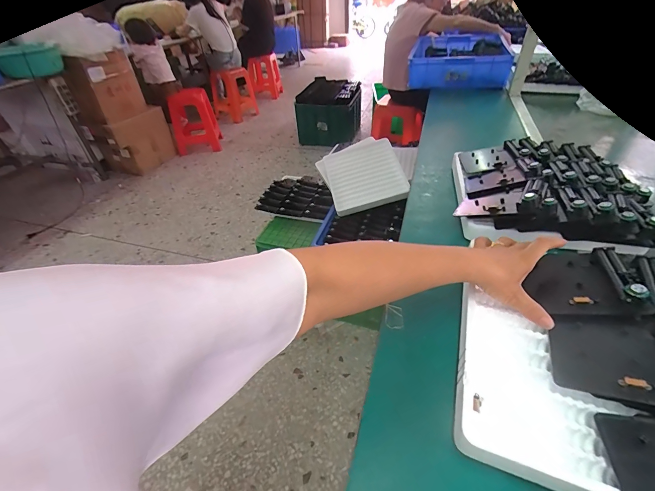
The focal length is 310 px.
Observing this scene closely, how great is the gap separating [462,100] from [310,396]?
1.308 meters

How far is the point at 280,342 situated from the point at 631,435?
336 mm

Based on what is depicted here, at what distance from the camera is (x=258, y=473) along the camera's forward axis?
94.2 centimetres

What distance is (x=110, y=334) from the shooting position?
6.48 inches

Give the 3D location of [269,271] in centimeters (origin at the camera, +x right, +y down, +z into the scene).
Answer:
(-5.3, 2.4, 28.7)

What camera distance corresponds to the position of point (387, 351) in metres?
0.417

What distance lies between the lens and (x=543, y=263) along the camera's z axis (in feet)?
1.549

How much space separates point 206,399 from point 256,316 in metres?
0.077

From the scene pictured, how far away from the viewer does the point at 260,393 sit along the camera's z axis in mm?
1127

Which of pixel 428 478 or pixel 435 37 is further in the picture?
pixel 435 37

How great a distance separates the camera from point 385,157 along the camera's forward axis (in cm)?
125.0

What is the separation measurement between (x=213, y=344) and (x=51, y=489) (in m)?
0.095

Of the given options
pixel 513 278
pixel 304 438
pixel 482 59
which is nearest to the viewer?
pixel 513 278

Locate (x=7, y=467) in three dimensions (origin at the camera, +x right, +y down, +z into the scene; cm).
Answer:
(-12.6, 8.7, 12.3)

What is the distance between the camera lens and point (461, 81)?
4.100 ft

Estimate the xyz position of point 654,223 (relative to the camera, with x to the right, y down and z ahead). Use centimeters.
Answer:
(50.1, -3.4, 47.9)

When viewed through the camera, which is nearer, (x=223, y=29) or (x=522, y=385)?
(x=522, y=385)

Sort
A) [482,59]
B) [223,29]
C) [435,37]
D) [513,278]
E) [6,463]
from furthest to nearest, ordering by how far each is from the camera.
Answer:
[223,29] > [435,37] > [482,59] > [513,278] > [6,463]

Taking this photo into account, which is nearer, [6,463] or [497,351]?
[6,463]

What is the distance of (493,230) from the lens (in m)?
0.550

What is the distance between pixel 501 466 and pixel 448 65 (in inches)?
54.93

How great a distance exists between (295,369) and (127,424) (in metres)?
1.088

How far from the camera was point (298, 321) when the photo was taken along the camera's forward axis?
0.963 feet
